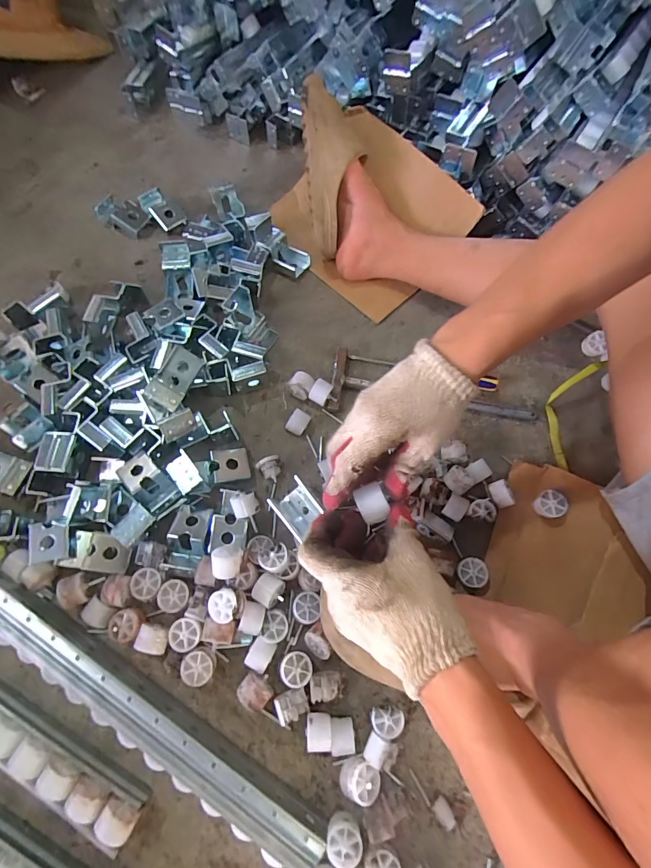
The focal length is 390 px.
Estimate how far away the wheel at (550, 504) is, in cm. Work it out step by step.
Opposite edges: (532, 504), (569, 504)
True span ≈ 4.7 cm
Apparent span = 569 - 532 = 37 px
Distance = focal length × true span / apparent span = 390 × 4.7 / 37 = 49.5 cm
